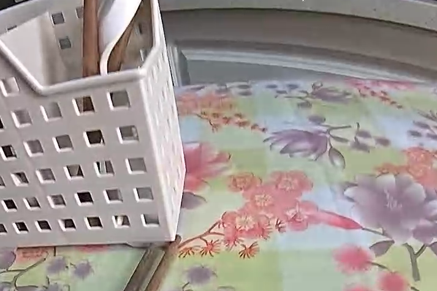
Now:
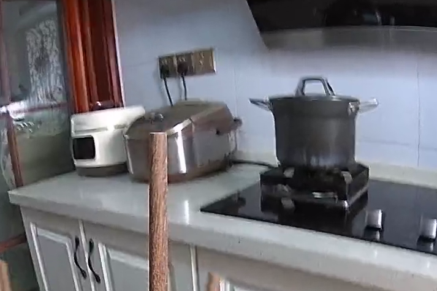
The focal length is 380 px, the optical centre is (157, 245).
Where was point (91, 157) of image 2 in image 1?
out of view
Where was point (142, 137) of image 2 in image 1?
out of view
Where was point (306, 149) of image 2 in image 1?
out of view
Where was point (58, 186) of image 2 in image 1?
hidden
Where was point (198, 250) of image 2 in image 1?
hidden
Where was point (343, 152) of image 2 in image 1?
out of view
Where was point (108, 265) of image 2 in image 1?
hidden
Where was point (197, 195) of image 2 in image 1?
out of view
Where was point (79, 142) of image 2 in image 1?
out of view
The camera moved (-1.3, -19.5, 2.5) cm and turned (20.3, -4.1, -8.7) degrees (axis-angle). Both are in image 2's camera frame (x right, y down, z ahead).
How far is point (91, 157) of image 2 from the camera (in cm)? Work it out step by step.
Same point in image 1: out of view, so can't triangulate
Depth by eye ≈ 121.6 cm
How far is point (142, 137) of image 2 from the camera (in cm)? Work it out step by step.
Same point in image 1: out of view, so can't triangulate
Depth by eye ≈ 101.9 cm
